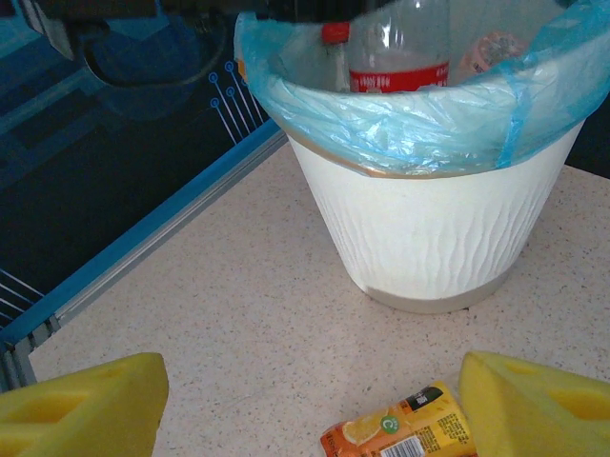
**Question:** Once the photo is flipped top to bottom, which side of the frame holds the white bin seen at (426, 245), right or left?
**Answer:** Right.

**Question:** When adding a border on one side to centre the white bin seen at (426, 245), which side gets the border, right or left?
**Answer:** Right.

